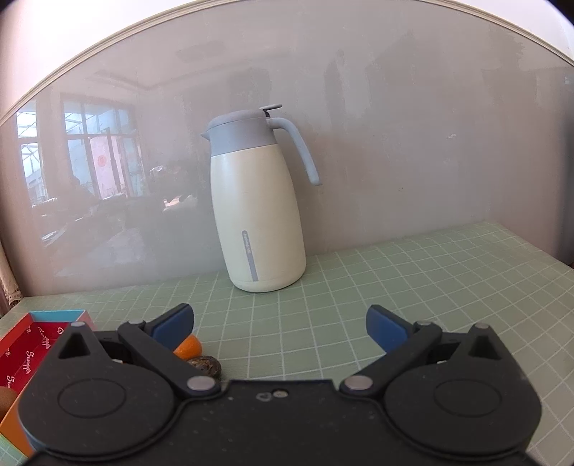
The point at (161, 151) has a depth from the camera of 45.3 centimeters.
Along the camera's viewing axis, the point at (446, 310) is 27.5 centimeters out.
In this image, the depth of the point at (380, 235) is roughly 51.2 centimeters.
